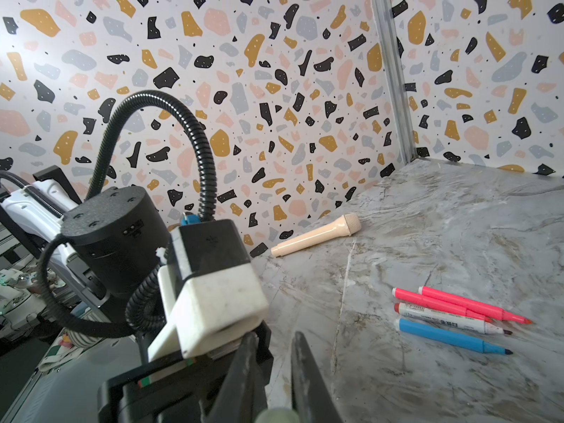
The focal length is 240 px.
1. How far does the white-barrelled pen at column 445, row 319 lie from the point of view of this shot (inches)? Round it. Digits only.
13
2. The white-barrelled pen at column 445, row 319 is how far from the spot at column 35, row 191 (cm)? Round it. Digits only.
56
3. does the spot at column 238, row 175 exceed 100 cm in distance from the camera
no
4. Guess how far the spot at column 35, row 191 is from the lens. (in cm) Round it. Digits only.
29
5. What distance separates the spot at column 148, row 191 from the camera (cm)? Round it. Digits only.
61
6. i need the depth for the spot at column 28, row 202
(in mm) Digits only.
282
